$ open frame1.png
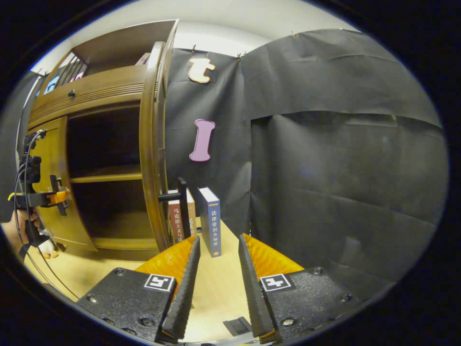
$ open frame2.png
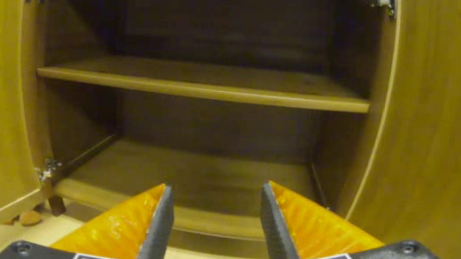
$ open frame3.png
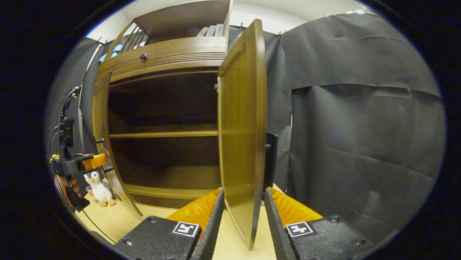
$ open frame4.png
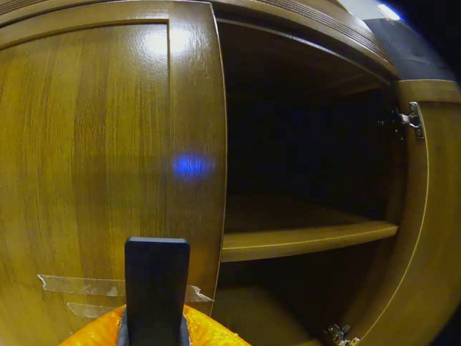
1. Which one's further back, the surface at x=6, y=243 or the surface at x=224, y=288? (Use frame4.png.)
Out of the surface at x=6, y=243 and the surface at x=224, y=288, the one further from the camera is the surface at x=224, y=288.
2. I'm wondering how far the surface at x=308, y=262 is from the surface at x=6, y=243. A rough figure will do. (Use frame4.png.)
The straight-line distance between the surface at x=6, y=243 and the surface at x=308, y=262 is 0.49 m.
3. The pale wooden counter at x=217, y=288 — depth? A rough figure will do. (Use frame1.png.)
Relative to the camera, the pale wooden counter at x=217, y=288 sits at a depth of 0.39 m.
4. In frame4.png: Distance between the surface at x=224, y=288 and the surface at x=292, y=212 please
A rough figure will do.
As the crow flies, the surface at x=224, y=288 to the surface at x=292, y=212 is 0.37 m.
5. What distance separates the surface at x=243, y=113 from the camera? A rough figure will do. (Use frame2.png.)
Relative to the camera, the surface at x=243, y=113 sits at a depth of 0.73 m.
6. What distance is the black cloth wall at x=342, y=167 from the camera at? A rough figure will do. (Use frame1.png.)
The black cloth wall at x=342, y=167 is at a depth of 0.53 m.
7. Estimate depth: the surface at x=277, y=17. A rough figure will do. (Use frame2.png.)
As far as I can tell, the surface at x=277, y=17 is 0.59 m from the camera.
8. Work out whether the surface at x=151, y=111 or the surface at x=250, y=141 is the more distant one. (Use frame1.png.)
Given the surface at x=151, y=111 and the surface at x=250, y=141, the farther one from the lens is the surface at x=250, y=141.
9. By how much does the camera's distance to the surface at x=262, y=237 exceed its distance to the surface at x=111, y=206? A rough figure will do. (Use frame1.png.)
Subtracting the depth of the surface at x=111, y=206 from that of the surface at x=262, y=237 gives 0.47 m.
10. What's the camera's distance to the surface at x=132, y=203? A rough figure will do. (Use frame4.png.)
The estimated depth of the surface at x=132, y=203 from the camera is 0.12 m.
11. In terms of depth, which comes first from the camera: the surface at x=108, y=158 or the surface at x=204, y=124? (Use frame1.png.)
Weighing the surface at x=108, y=158 against the surface at x=204, y=124 for camera distance, the nearer is the surface at x=108, y=158.
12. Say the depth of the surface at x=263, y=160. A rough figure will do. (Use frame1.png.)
The range from the camera to the surface at x=263, y=160 is 1.03 m.
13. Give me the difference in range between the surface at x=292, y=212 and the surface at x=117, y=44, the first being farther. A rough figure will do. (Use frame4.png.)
Measured from the camera, the surface at x=292, y=212 sits behind the surface at x=117, y=44 by 0.16 m.
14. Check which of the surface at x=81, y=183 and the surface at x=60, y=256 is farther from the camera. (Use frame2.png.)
Comparing the surface at x=81, y=183 with the surface at x=60, y=256, the object at greater depth is the surface at x=81, y=183.
